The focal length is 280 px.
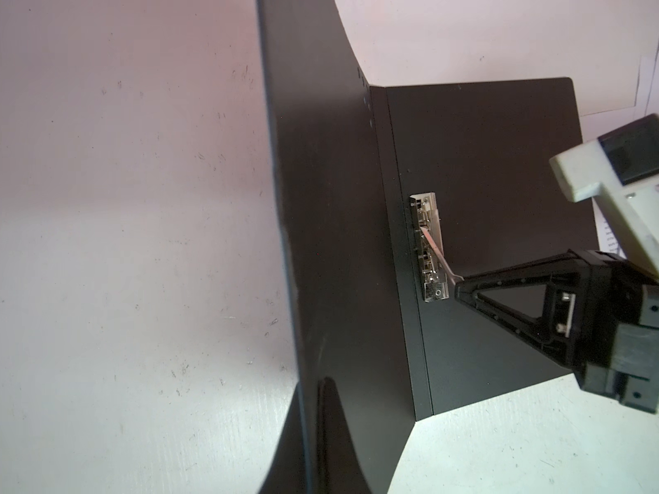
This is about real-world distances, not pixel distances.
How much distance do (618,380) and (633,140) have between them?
0.13 metres

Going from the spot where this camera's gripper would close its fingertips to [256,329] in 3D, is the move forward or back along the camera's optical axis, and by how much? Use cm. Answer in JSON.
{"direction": "forward", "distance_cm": 14.7}

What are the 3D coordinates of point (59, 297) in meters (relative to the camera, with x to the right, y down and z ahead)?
(-0.215, 0.037, 0.202)

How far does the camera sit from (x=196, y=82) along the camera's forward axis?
23.4 cm

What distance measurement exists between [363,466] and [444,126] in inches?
11.31

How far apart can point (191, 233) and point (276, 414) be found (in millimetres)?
167

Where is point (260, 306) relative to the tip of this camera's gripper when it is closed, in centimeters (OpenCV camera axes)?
(-5.3, 0.0, 14.9)

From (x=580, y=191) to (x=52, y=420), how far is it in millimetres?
407

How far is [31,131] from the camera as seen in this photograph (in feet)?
0.65

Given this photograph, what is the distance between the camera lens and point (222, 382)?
233mm

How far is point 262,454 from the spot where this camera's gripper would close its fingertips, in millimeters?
196

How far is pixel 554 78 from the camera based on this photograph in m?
0.33

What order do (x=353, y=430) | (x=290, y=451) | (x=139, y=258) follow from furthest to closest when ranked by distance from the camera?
(x=139, y=258)
(x=353, y=430)
(x=290, y=451)

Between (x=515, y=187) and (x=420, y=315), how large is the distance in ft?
0.55

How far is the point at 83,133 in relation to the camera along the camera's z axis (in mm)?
209

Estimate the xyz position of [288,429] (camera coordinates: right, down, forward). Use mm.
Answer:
(-11, 44, 72)

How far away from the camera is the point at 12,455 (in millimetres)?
191

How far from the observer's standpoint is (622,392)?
0.574 feet

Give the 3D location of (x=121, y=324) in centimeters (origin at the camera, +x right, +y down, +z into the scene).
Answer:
(-17.1, 5.9, 21.3)

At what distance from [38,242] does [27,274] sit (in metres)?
0.02

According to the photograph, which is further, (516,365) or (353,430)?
(516,365)

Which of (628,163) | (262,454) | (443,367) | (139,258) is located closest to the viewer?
(628,163)

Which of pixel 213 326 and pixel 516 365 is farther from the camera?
pixel 516 365

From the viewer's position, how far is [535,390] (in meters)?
0.32

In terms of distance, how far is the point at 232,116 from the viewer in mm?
241

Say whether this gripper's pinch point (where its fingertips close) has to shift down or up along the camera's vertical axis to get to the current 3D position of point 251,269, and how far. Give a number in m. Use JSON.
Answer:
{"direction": "up", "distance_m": 0.031}

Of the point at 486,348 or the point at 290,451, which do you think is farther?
the point at 486,348
